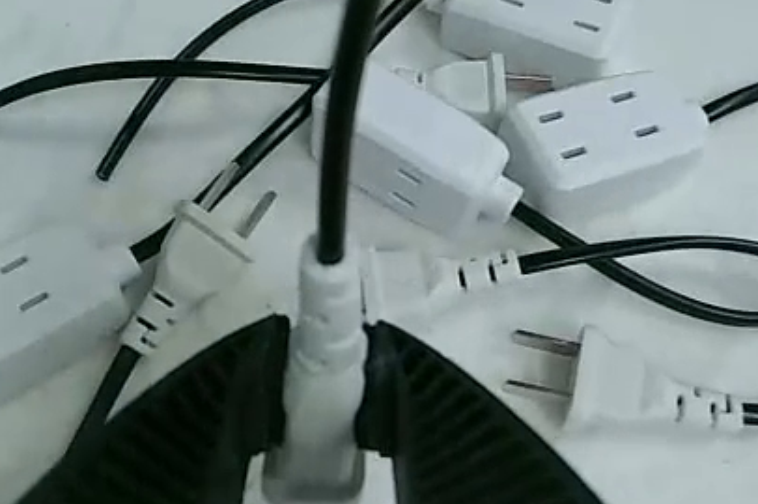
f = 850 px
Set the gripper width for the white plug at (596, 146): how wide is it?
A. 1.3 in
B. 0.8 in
A
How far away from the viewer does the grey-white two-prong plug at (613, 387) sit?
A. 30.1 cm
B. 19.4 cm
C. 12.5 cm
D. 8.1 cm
B
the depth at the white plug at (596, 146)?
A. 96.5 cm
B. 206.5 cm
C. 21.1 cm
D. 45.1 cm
C
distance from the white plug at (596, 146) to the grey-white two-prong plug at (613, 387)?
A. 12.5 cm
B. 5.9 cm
B
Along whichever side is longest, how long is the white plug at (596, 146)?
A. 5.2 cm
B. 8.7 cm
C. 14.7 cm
A
